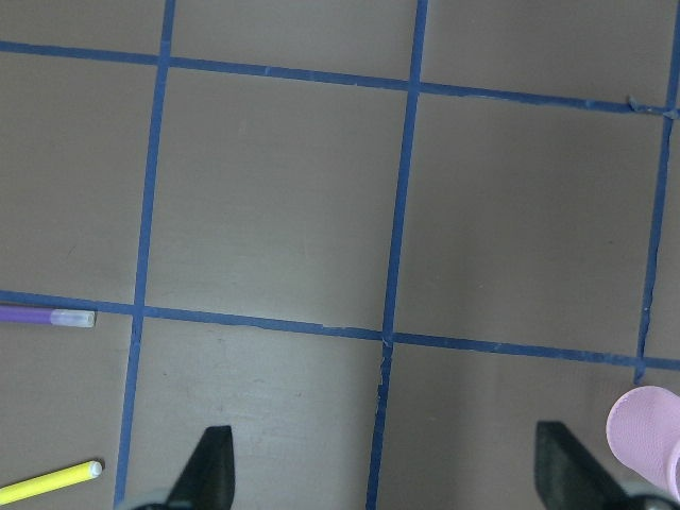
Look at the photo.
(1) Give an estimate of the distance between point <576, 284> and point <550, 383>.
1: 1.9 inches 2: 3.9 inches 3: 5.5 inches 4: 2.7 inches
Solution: 2
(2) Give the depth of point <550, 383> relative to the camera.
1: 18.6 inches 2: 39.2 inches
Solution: 1
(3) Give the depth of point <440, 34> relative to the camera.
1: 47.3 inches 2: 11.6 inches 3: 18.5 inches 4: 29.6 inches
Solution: 3
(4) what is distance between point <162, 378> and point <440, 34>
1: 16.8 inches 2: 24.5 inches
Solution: 1
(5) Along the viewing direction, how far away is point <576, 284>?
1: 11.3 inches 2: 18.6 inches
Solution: 2
